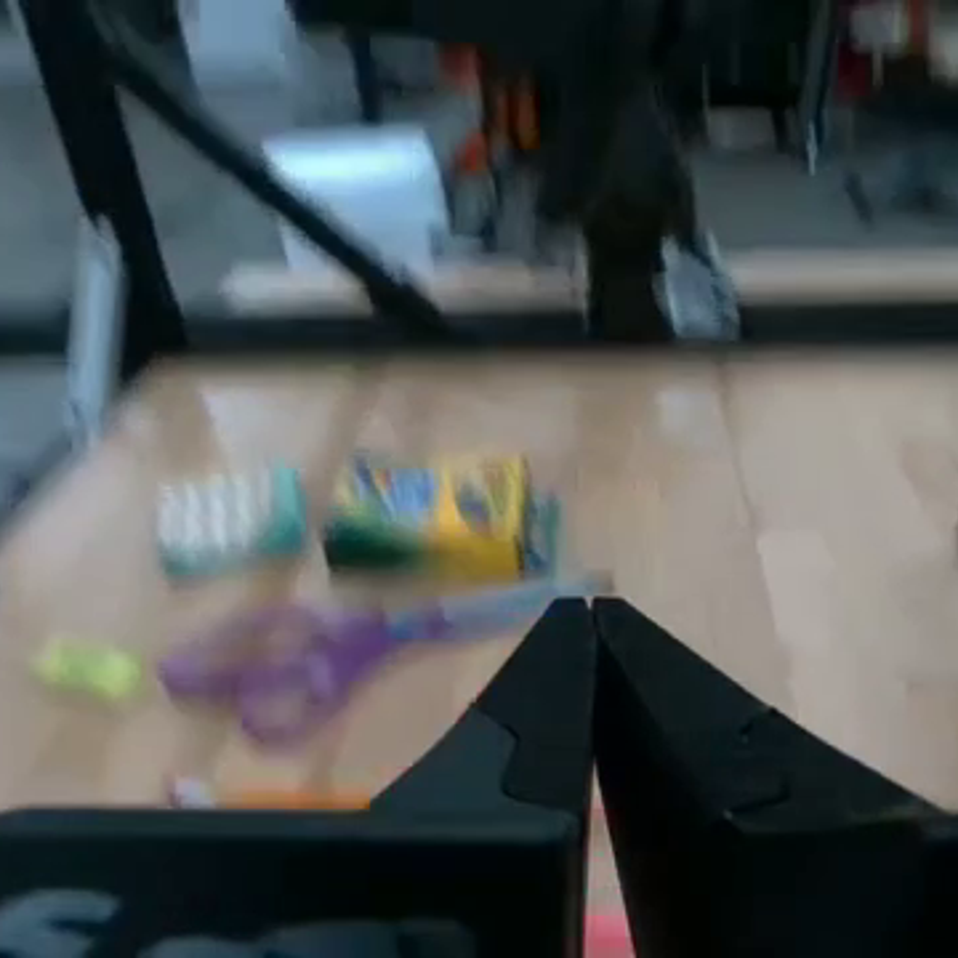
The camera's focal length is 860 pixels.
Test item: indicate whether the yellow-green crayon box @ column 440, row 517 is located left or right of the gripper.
Left.

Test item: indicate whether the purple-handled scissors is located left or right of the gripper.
Left.

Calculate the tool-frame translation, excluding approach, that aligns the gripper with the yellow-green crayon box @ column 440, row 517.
Left: 1.6 inches, down: 4.4 inches.

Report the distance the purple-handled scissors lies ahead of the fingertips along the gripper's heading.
9.3 inches.

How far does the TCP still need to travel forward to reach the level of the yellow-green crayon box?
11.8 inches.

